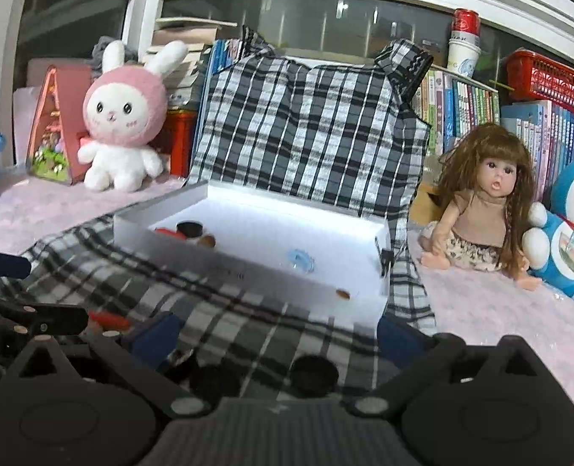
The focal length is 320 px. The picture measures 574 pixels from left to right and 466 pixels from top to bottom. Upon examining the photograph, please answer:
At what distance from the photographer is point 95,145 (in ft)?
1.668

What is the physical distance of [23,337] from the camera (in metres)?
0.113

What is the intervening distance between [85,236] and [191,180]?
0.261m

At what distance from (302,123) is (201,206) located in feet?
0.726

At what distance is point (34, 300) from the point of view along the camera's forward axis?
0.219 meters

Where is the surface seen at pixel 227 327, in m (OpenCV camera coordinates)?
(-0.046, 0.074, 0.236)

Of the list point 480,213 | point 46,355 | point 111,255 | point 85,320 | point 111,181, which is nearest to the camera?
point 46,355

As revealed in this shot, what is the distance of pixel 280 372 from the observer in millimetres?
212

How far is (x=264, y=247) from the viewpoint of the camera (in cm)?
39.0

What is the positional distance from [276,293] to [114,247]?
19.9cm

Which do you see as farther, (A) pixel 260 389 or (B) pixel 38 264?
(B) pixel 38 264

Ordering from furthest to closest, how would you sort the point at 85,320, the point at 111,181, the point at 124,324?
1. the point at 111,181
2. the point at 124,324
3. the point at 85,320

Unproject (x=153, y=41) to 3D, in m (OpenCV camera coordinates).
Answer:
(-0.299, -0.439, 0.576)

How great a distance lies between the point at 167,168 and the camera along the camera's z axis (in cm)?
62.2

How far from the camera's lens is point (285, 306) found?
0.286 metres

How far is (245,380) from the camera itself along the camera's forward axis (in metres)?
0.196

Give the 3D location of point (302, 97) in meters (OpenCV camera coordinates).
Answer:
(0.027, -0.238, 0.520)

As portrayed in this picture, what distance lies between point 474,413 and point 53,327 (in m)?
0.199

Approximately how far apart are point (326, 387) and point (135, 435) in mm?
177

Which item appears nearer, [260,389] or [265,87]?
[260,389]

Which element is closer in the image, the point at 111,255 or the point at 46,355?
the point at 46,355

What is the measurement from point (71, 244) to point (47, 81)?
1.425ft

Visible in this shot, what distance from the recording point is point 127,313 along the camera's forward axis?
0.238 metres
